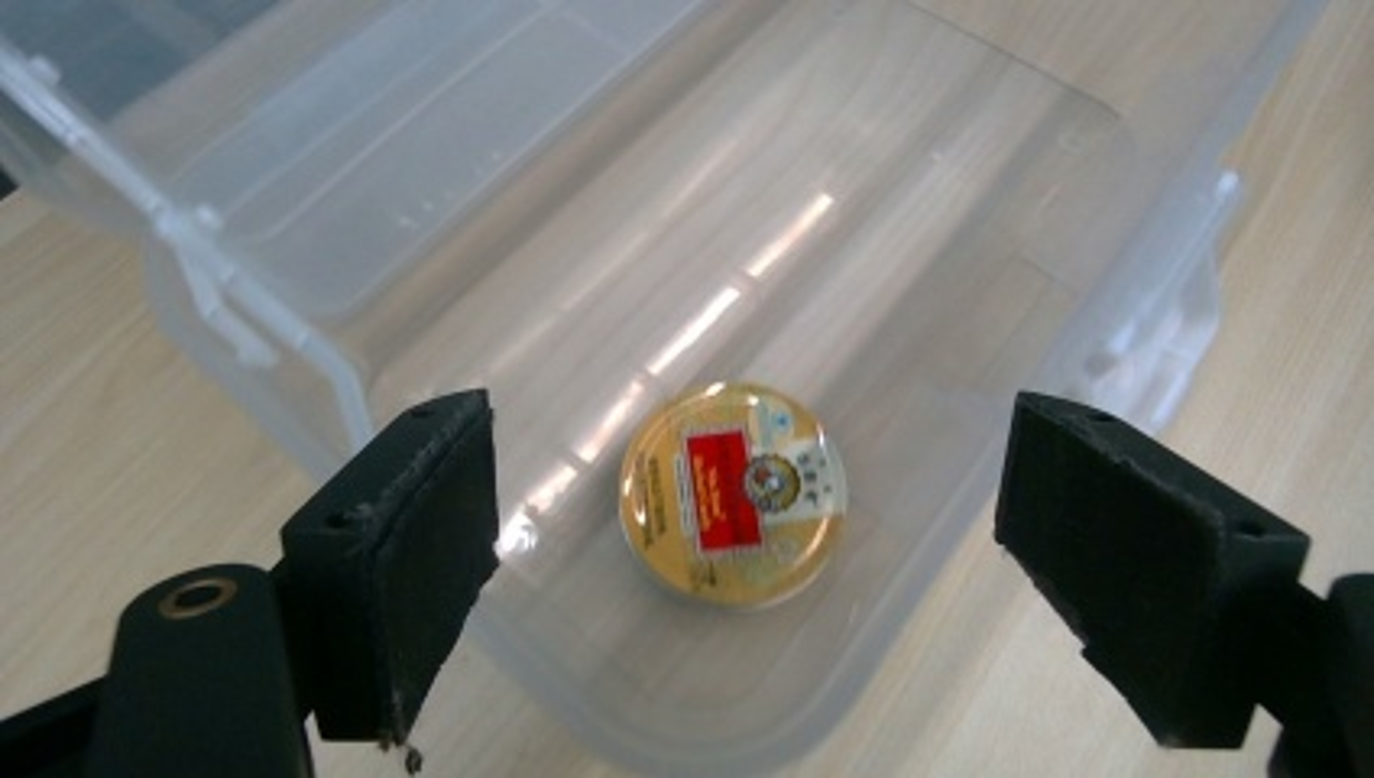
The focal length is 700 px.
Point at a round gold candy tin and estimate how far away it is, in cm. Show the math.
Position in the image: (730, 471)
Endpoints: (622, 466), (839, 520)
Size in the image = sqrt((839 - 622)^2 + (520 - 466)^2) = 224 px
True size: about 6.8 cm
Distance from the camera = focal length * true size / size in the image = 700 * 6.8 / 224 = 21.2 cm
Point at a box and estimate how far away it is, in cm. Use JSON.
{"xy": [584, 205], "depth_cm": 28.7}
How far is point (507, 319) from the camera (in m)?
0.267
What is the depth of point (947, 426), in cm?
24.9
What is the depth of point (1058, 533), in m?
0.086
